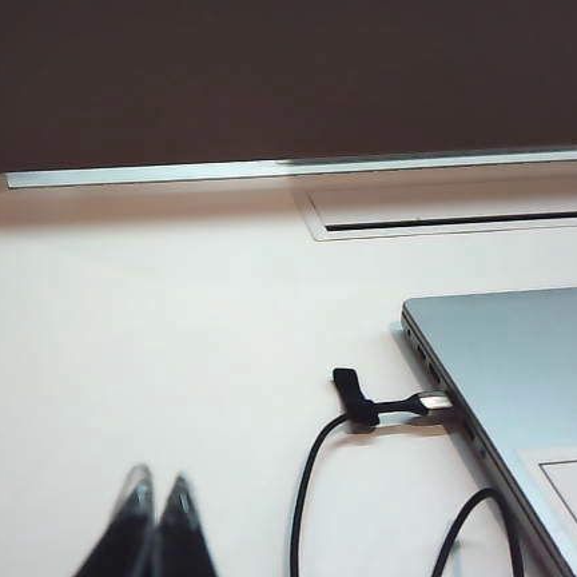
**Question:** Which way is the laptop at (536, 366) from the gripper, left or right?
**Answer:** Right.

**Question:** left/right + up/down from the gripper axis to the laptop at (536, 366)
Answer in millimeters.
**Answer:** 178 millimeters to the right; 132 millimeters down.

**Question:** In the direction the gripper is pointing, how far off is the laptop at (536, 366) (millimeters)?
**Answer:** 197 millimeters.

